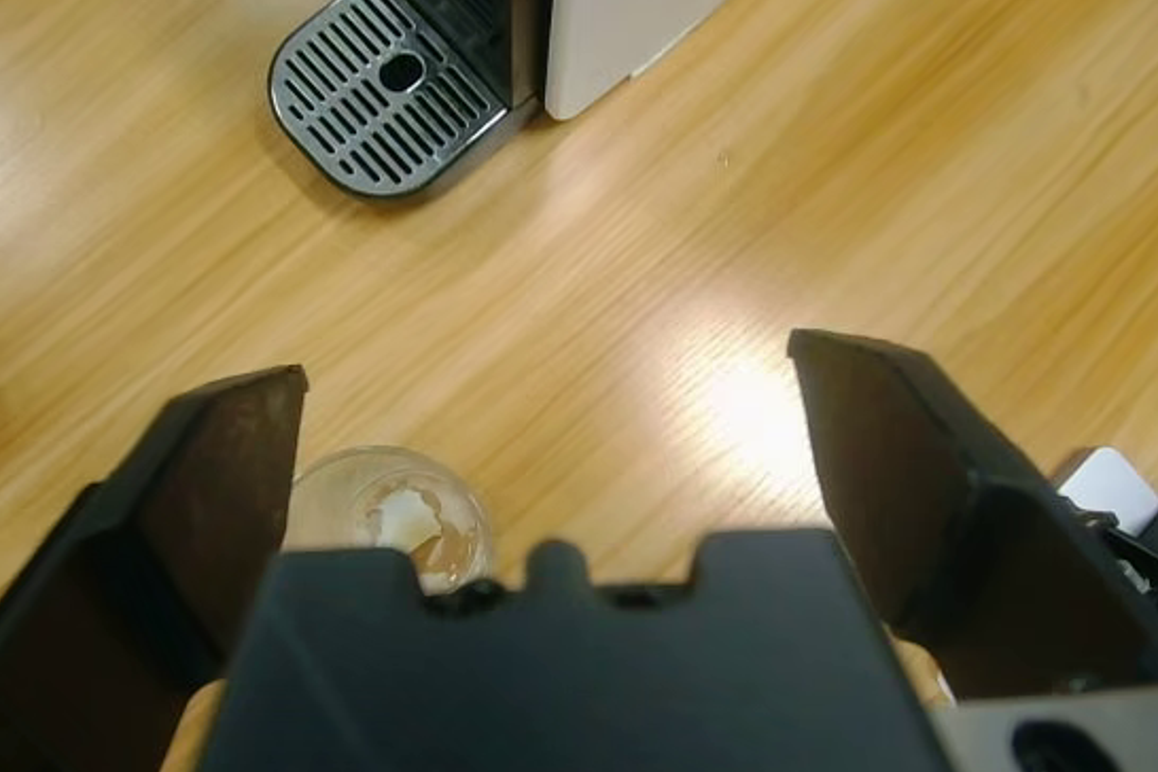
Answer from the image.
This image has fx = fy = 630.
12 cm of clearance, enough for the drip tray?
yes
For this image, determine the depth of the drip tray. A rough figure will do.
26 cm
